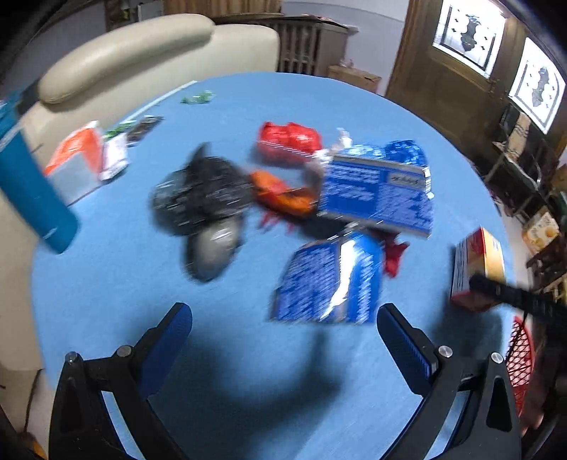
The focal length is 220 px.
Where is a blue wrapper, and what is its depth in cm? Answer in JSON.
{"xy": [331, 280], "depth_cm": 16.1}
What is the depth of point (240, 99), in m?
0.383
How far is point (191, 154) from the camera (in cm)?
27.0
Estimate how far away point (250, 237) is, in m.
0.205
